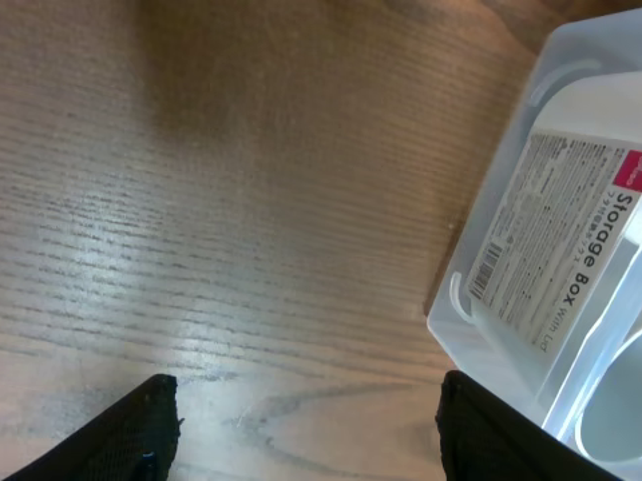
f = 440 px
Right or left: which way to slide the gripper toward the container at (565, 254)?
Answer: The answer is right.
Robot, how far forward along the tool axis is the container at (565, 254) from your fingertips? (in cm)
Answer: Approximately 7.2 cm.
